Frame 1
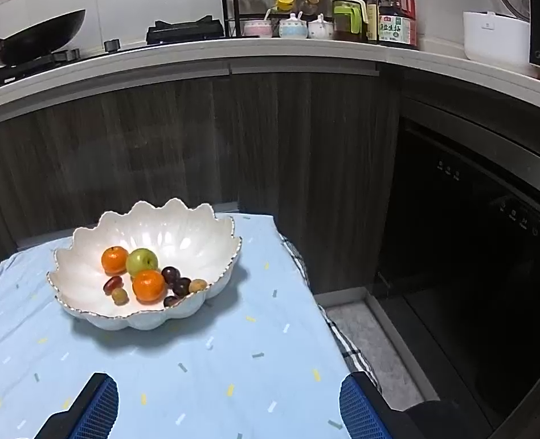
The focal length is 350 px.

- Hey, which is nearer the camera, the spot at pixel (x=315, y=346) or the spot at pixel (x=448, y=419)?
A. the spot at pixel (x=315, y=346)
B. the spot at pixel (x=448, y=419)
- B
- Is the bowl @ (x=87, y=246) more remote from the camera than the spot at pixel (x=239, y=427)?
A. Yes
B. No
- A
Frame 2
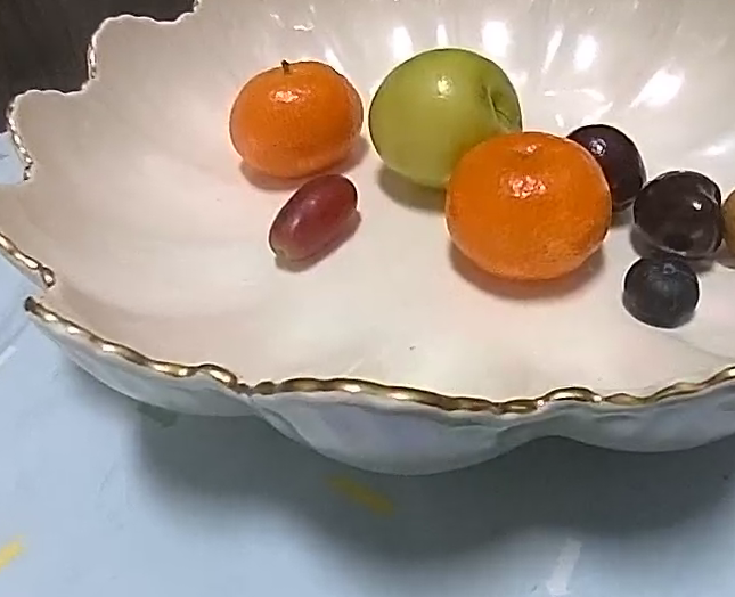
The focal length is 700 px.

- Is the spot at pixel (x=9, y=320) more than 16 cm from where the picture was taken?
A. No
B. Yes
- B
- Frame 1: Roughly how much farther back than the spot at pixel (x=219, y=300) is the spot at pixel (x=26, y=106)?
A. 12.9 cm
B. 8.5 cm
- A
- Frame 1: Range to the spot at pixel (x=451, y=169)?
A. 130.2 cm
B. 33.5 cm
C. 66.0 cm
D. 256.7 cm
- C
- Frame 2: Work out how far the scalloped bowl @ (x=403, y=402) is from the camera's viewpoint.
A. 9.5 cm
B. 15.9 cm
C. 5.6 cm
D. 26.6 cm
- A
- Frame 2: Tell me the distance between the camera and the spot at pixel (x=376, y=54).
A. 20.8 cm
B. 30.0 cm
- B
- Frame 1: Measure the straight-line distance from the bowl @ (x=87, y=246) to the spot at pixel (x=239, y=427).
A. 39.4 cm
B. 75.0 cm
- A
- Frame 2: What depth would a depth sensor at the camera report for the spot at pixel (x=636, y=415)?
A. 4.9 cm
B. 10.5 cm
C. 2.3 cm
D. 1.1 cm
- B
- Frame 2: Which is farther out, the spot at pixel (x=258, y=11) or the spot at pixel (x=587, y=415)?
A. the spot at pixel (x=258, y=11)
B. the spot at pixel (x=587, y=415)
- A
